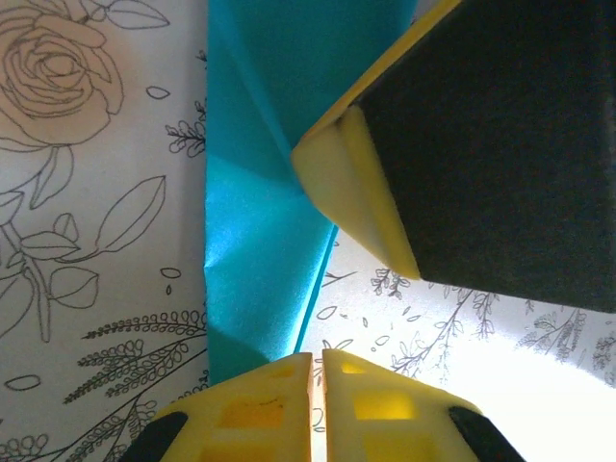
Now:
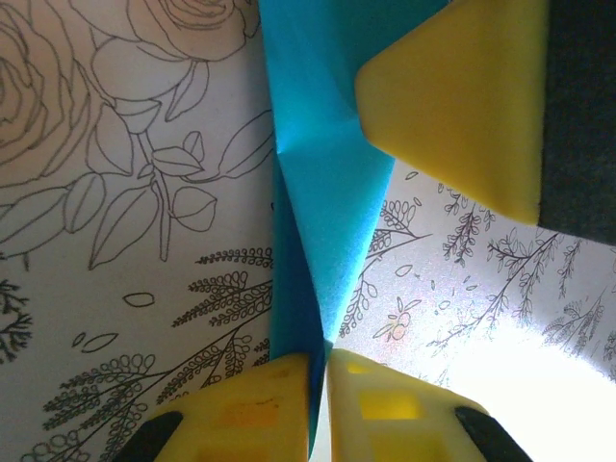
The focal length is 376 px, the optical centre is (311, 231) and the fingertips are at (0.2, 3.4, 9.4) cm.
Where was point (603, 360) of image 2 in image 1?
[593, 369]
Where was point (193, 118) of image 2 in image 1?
[62, 201]
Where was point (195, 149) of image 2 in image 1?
[68, 230]
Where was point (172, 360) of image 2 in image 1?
[68, 436]
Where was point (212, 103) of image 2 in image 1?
[80, 184]
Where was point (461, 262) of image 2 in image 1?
[397, 294]
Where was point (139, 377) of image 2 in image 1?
[32, 458]
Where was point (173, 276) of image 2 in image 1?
[59, 355]
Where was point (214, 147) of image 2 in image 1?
[88, 225]
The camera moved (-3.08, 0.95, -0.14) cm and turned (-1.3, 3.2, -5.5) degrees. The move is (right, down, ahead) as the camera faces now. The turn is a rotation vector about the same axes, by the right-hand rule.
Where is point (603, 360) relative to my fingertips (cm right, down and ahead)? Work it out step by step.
Same point in image 1: (593, 369)
Lens distortion: small
Corrected for the turn = (593, 369) rotated by (1.3, -3.2, 5.5) degrees = (546, 379)
Parallax in x = 546 − 603 = -57 px
Pixels from centre = 546 − 311 = 235 px
Depth = (focal length × move right − pixels from centre × move ahead) ÷ parallax = (376 × (-3.08) − 235 × (-0.14)) ÷ (-57) = (-1158.08 − (-32.9)) ÷ (-57) = -1125.18 ÷ (-57) = 19.7 cm
Right of the camera ≈ 15.5 cm
Down from the camera ≈ 6.9 cm
Offset = (right, down, depth) − fingertips = (15.5, 6.9, 19.7) − (0.2, 3.4, 9.4) = (15.3, 3.5, 10.3) cm
Would the fingertips close on that exact spot? no
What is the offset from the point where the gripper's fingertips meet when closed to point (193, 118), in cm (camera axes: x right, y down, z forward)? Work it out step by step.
Same point in image 1: (62, 201)
Lens distortion: small
Corrected for the turn = (62, 201) rotated by (1.3, -3.2, 5.5) degrees = (35, 165)
Parallax in x = 35 − 193 = -158 px
Pixels from centre = 35 − 311 = -276 px
Depth = (focal length × move right − pixels from centre × move ahead) ÷ parallax = (376 × (-3.08) − (-276) × (-0.14)) ÷ (-158) = (-1158.08 − 38.64) ÷ (-158) = -1196.72 ÷ (-158) = 7.6 cm
Right of the camera = (x − centre x) × depth ÷ focal length = (193 − 311) × 7.6 ÷ 376 = -2.4 cm
Down from the camera = (y − centre y) × depth ÷ focal length = (118 − 231) × 7.6 ÷ 376 = -2.3 cm
Offset = (right, down, depth) − fingertips = (-2.4, -2.3, 7.6) − (0.2, 3.4, 9.4) = (-2.6, -5.7, -1.8) cm
Would the fingertips close on that exact spot? no
